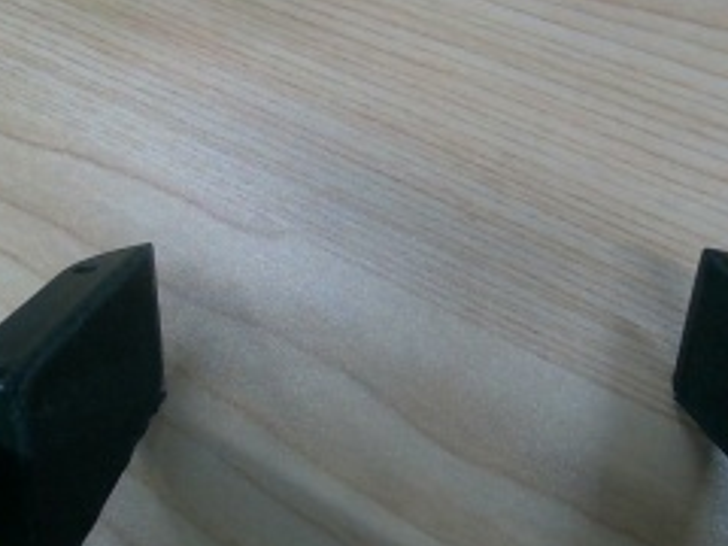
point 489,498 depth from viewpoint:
94 millimeters
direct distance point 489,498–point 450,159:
59 millimeters
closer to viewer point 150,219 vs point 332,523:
Point 332,523
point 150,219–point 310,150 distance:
31 millimeters
